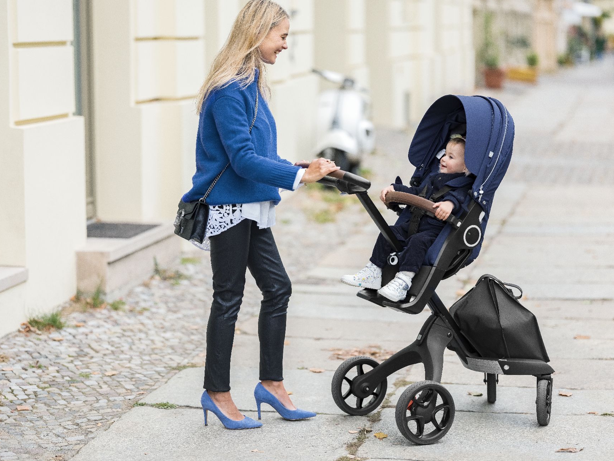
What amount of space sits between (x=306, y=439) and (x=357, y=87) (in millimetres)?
10190

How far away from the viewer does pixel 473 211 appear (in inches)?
170

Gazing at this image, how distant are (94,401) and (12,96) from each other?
81.4 inches

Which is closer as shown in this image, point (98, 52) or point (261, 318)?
point (261, 318)

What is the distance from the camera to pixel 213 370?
14.6ft

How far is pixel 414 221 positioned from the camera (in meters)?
4.44

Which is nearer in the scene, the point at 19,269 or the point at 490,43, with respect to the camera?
the point at 19,269

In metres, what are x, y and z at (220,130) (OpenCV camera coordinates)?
(-0.36, -0.42, 4.19)

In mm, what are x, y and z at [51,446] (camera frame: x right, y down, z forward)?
(-1114, 941, 4345)

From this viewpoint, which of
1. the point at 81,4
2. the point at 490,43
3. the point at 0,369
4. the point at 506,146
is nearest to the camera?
the point at 506,146

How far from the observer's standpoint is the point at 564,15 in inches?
2357

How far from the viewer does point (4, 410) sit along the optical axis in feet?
15.7

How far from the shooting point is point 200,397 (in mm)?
5030

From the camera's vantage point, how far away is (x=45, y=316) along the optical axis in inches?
243

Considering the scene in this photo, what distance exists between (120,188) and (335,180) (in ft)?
13.6

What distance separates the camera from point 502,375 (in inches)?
215

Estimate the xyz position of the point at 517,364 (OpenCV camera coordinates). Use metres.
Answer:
(0.96, 0.61, 4.54)

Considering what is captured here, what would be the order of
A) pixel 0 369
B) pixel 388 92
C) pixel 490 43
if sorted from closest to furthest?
1. pixel 0 369
2. pixel 388 92
3. pixel 490 43

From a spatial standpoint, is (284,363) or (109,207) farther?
(109,207)

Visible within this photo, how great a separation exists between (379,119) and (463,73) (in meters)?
9.92

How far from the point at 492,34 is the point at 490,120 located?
102 feet

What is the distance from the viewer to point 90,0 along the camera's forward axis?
7971 mm

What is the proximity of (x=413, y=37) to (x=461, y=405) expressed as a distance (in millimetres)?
16743
